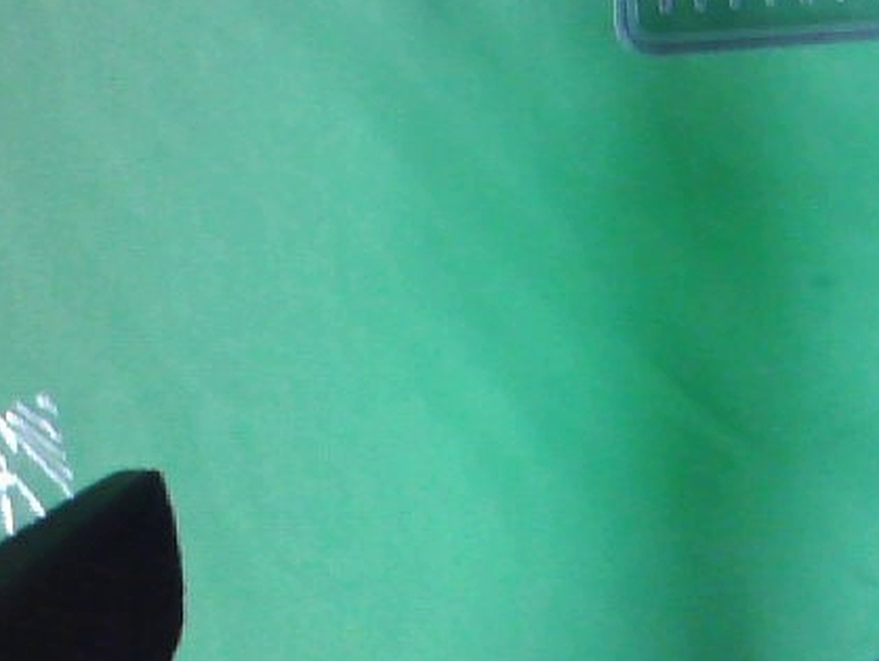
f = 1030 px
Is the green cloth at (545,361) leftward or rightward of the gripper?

left

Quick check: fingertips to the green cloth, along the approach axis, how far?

0.207 metres

